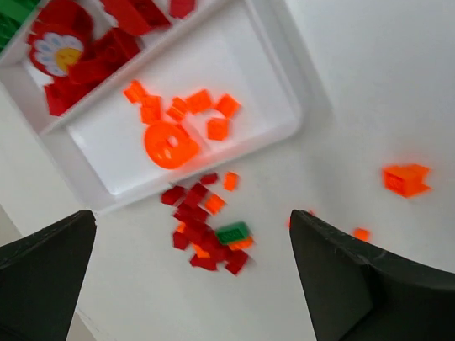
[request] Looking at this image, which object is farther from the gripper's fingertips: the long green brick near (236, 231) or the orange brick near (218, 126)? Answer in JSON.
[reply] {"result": "long green brick"}
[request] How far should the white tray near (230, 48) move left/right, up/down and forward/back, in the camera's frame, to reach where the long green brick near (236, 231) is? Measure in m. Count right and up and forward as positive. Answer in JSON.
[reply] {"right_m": 0.012, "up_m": -0.151, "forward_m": 0.073}
